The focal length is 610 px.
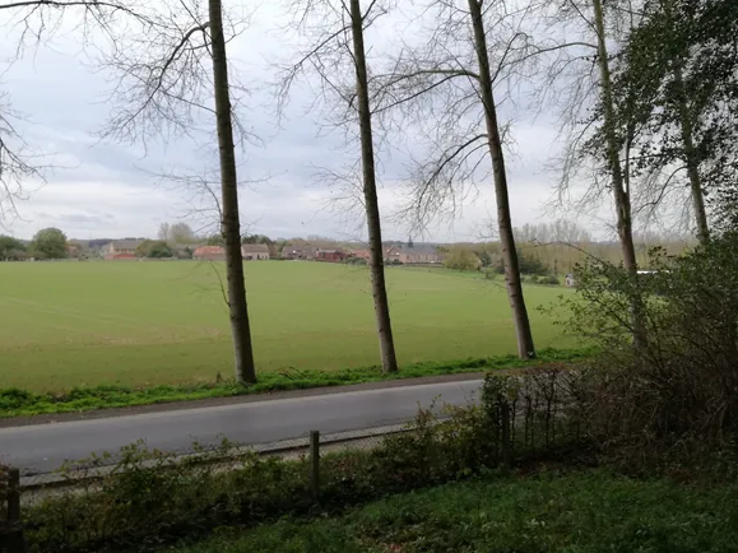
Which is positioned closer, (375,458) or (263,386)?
(375,458)

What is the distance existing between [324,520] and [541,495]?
2150 mm

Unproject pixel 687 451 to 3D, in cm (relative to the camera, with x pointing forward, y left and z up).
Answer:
(722, -380, -209)

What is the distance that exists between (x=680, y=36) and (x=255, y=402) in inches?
384

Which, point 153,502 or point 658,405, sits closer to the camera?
point 153,502

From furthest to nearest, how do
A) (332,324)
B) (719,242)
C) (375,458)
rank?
(332,324) → (719,242) → (375,458)

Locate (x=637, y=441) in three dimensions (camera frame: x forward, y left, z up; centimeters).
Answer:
(763, -338, -207)

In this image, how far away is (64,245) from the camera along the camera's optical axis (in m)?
29.3

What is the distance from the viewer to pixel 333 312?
3480cm

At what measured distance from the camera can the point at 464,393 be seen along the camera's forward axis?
1263 cm

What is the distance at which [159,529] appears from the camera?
561cm

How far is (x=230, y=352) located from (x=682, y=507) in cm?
1763

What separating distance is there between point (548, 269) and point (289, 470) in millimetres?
13833

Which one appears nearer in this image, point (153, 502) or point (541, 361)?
point (153, 502)

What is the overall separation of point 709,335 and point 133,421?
29.1 feet

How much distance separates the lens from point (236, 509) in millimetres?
5970

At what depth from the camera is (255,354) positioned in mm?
20334

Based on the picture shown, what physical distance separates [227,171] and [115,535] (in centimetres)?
1002

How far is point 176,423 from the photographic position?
10.4 metres

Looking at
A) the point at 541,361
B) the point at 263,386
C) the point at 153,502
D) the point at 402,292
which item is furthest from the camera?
the point at 402,292

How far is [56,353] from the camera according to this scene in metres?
19.9

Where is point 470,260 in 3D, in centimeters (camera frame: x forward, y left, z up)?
(2129, -357, 56)

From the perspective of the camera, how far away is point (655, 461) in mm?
7314
